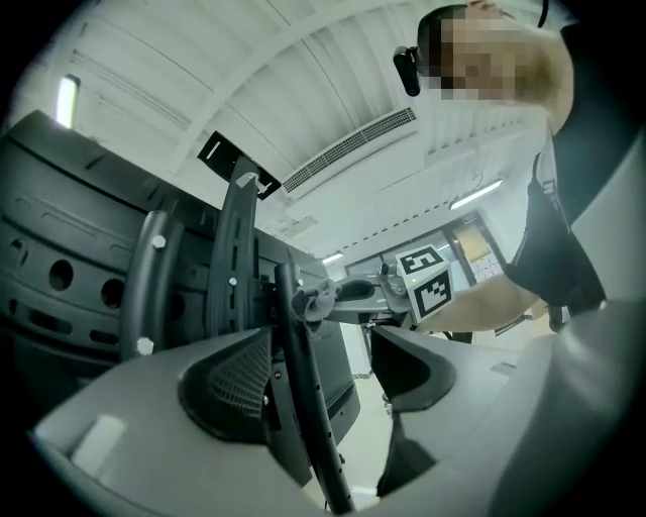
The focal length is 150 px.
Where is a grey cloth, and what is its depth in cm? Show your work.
Location: (313, 306)
Endpoints: (299, 319), (332, 281)
Apparent size = √((332 - 299)² + (319 - 281)²) = 50 px
Actual size ≈ 7.1 cm
Depth = focal length × actual size / apparent size = 150 × 7.1 / 50 = 21.3 cm
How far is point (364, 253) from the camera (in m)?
3.767
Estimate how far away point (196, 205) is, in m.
0.302
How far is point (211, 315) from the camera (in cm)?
16.6
